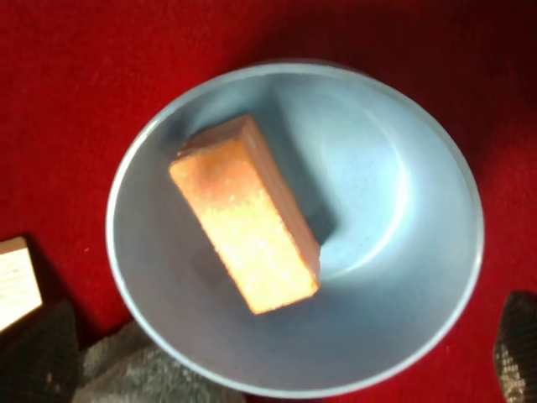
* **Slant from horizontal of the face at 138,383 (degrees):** 61 degrees
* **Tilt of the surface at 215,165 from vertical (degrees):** 87 degrees
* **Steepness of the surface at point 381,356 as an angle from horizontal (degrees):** 81 degrees
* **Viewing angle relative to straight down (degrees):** 22 degrees
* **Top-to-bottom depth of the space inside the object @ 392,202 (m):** 0.055 m
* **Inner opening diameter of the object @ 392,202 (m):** 0.111 m
